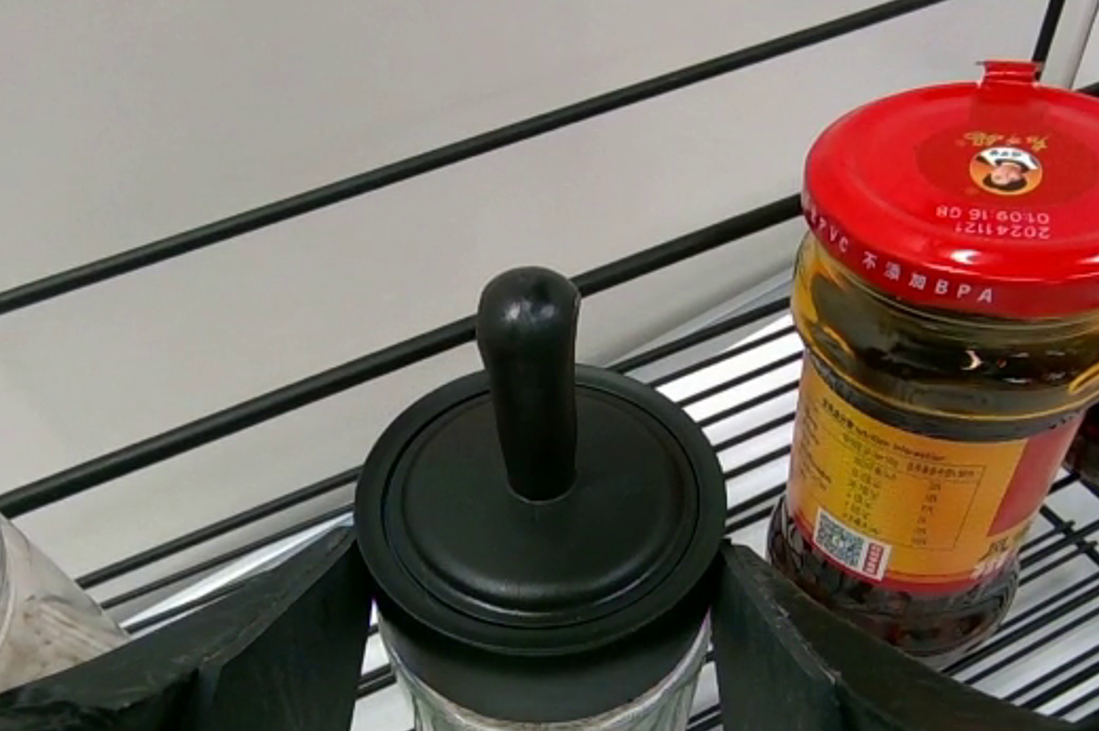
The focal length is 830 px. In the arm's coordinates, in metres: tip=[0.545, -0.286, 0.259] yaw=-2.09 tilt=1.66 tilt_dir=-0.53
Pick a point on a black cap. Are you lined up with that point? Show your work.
Black cap: at (544, 497)
Where the gripper would land if lowered straight down: (541, 560)
Offset right in the image ≈ 0.003 m
Offset up in the image ≈ -0.007 m, ignoring height (the point only appears above the landing spot because of the viewpoint)
Image right, in the arm's axes = (cos(yaw), sin(yaw)) = (cos(-2.09), sin(-2.09)) = (-0.496, -0.868)
Image up, in the arm's axes = (-sin(yaw), cos(yaw)) = (0.868, -0.496)
Move = offset right × image right + offset up × image up = 0.003 × (-0.496, -0.868) + (-0.007) × (0.868, -0.496) = (-0.008, 0.001) m
Target = tip + move = (0.545, -0.286) + (-0.008, 0.001) = (0.537, -0.285) m
Length of the move = √((-0.008)² + 0.001²) = 0.008 m
Lined up (within 0.02 m)? 0.008 < 0.02, so yes
